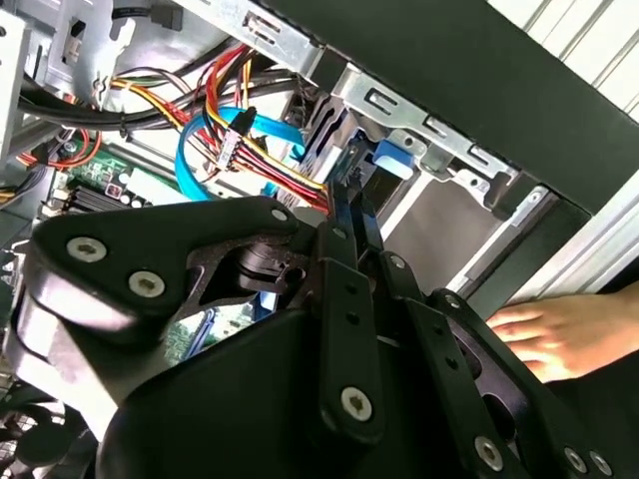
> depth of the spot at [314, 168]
Its depth is about 192 mm.
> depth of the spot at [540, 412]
Its depth is about 90 mm.
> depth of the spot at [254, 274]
Its depth is about 113 mm.
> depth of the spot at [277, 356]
Its depth is about 77 mm.
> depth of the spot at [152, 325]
Its depth is about 68 mm.
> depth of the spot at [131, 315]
Its depth is about 65 mm.
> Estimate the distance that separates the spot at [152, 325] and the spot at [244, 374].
About 18 mm, straight-line.
